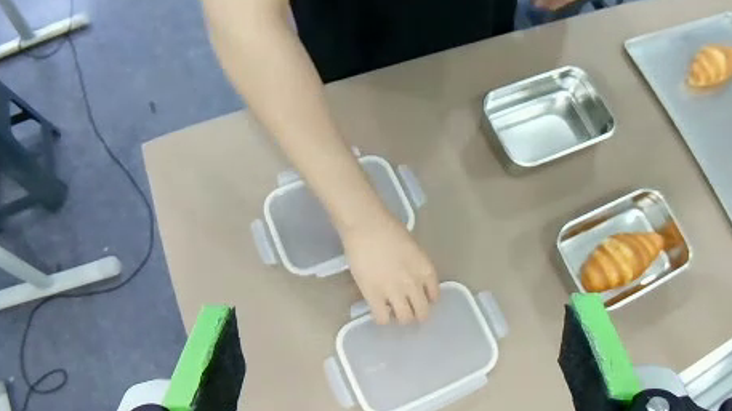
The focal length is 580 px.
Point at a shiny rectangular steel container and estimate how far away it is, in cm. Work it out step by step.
Pixel: (542, 117)
Endpoints: (533, 78), (564, 155)
Apparent size = √((564 − 533)² + (155 − 78)²) = 83 px
Actual size ≈ 12.5 cm
Depth = focal length × actual size / apparent size = 580 × 12.5 / 83 = 87.3 cm
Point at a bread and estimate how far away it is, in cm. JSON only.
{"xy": [623, 256], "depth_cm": 73.4}
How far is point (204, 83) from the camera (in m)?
1.891
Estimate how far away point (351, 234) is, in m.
0.646
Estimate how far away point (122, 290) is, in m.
1.560
